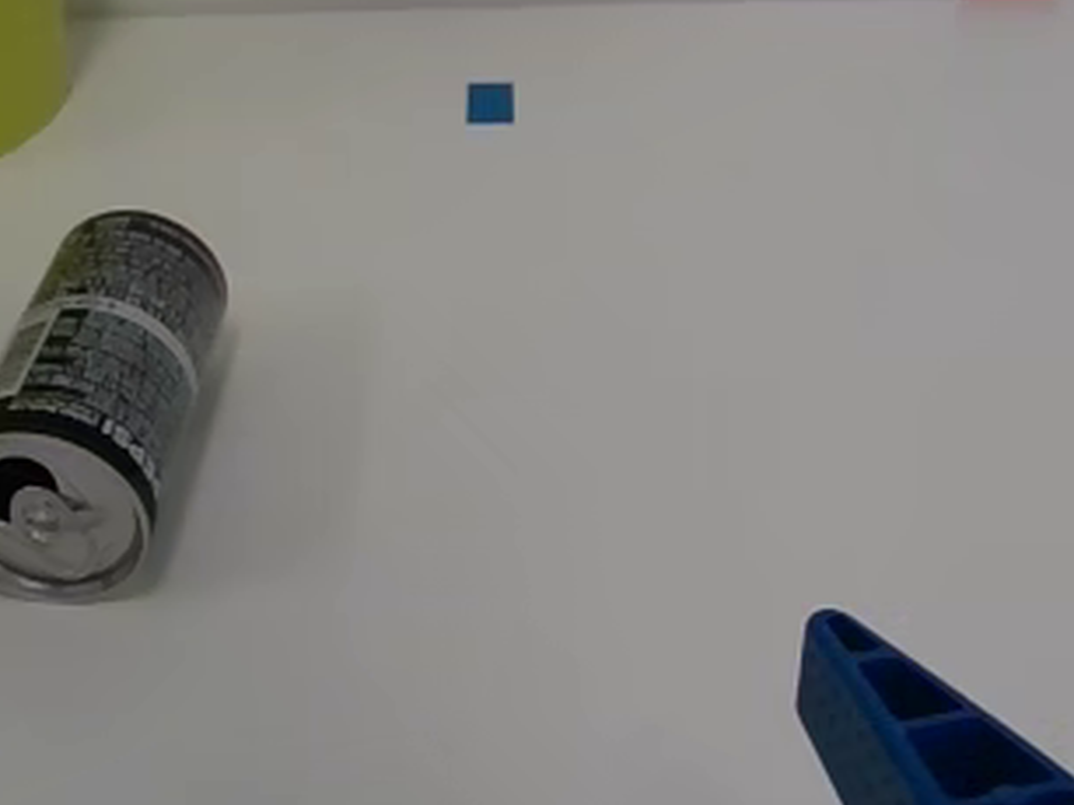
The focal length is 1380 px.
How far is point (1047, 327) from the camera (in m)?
0.419
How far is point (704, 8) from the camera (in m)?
0.644
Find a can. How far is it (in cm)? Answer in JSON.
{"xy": [92, 404], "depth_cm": 32.4}
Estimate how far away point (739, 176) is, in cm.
50.7
